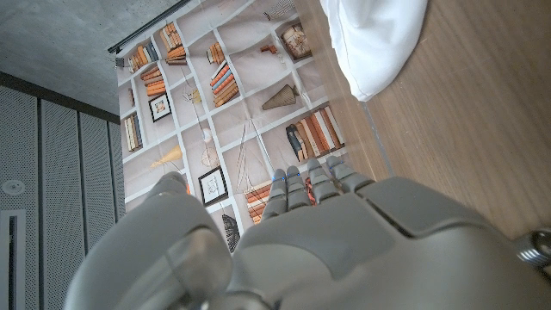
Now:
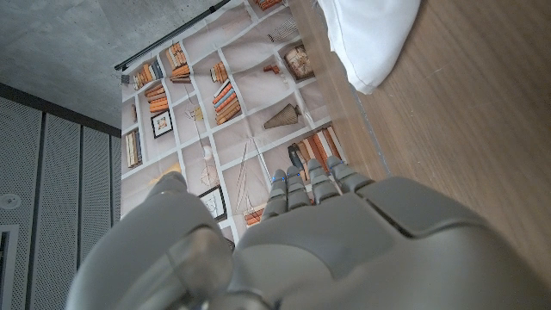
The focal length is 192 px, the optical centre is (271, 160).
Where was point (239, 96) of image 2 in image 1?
[237, 77]
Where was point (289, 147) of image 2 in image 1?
[287, 128]
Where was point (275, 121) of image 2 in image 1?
[273, 103]
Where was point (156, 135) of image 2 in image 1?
[154, 119]
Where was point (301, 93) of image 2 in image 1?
[299, 73]
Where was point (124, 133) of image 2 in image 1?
[122, 118]
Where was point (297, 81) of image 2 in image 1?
[294, 61]
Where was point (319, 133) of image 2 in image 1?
[317, 114]
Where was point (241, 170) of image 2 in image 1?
[240, 151]
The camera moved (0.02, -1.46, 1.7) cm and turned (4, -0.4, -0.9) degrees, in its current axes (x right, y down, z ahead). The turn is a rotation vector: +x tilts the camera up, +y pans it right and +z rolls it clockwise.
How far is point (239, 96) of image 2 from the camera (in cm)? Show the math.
In image 1: (237, 77)
Lens distortion: small, but non-square pixels can throw off triangulation
Depth: about 74.6 cm
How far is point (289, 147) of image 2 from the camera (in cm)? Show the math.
In image 1: (287, 128)
Lens distortion: small
With the camera's turn undone = (287, 128) rotated by (-4, 0.4, 0.9) degrees = (289, 142)
Disparity in y = 142 - 147 = -5 px, too small to triangulate
Depth: about 64.1 cm
